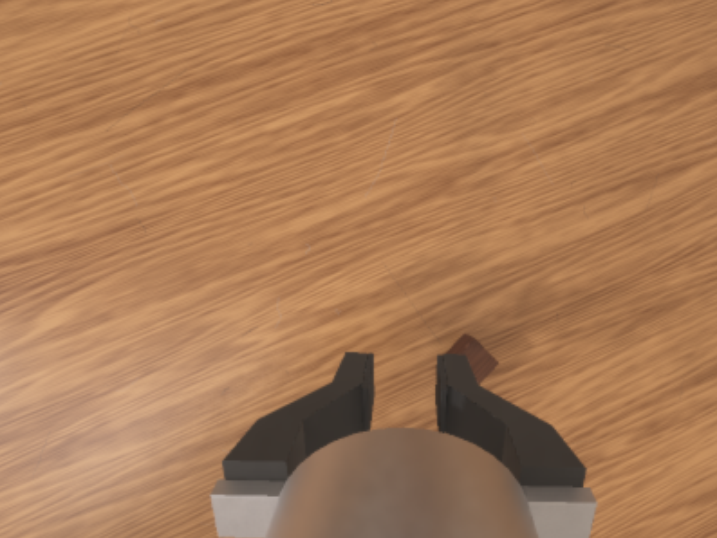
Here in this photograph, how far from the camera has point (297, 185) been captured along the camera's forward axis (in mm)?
244

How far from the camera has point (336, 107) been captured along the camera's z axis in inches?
9.68

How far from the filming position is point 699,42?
9.99 inches

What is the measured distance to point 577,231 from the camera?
24.8cm

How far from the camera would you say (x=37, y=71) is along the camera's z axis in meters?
0.24

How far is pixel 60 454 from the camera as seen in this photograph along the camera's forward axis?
0.24 m

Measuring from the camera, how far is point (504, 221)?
0.811ft

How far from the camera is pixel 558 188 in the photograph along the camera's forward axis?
0.25 m
